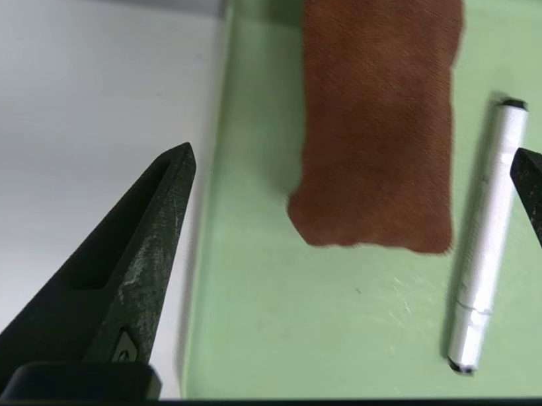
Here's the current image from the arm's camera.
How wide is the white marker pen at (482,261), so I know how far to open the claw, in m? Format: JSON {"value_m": 0.018}
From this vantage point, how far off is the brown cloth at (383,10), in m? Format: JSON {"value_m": 0.180}
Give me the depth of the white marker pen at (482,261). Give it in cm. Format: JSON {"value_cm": 23.4}
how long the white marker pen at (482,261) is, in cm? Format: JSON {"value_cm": 15.6}
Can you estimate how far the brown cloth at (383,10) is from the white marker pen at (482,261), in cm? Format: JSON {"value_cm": 14.4}
